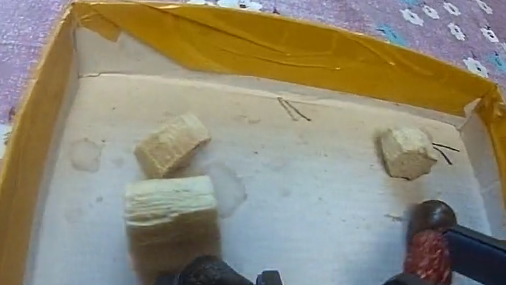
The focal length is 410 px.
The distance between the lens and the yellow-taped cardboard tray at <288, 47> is 18 centimetres.
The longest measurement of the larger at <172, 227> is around 3 centimetres.
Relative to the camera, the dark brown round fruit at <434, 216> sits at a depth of 16 centimetres.
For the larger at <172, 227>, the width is 2 centimetres.
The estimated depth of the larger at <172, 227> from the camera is 13 centimetres.
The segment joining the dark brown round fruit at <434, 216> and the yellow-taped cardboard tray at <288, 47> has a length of 10 centimetres.
